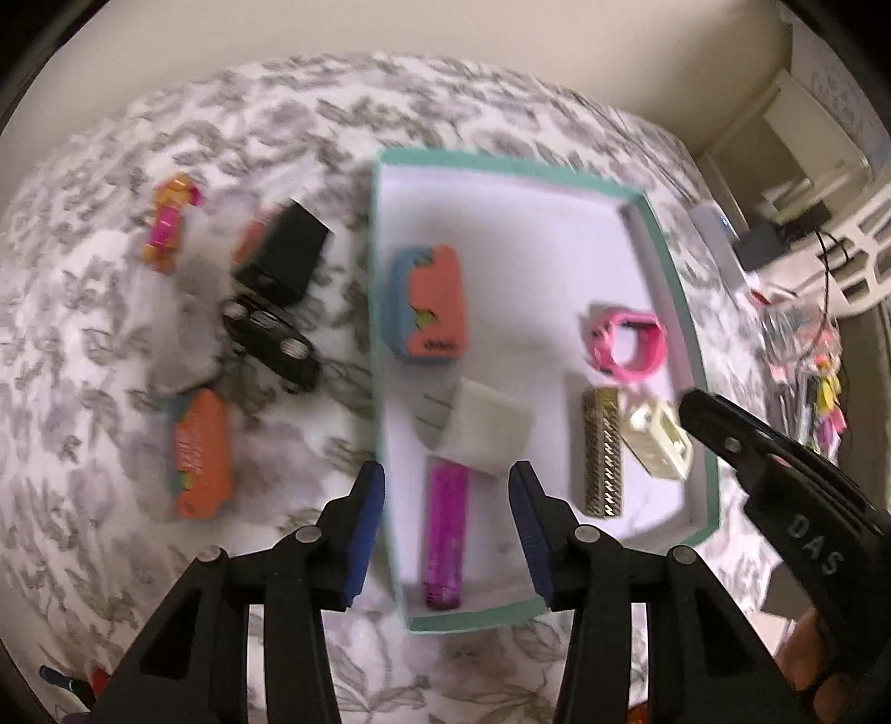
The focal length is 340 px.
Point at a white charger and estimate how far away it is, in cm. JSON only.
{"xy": [481, 431], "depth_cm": 16.4}
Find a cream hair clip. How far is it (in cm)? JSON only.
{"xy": [659, 439], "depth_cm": 17.6}
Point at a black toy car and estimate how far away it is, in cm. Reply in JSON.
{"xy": [276, 343], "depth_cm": 15.3}
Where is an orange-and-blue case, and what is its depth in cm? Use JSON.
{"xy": [429, 303], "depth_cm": 18.2}
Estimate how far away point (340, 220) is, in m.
0.210
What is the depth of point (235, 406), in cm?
17.1
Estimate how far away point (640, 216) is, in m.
0.245
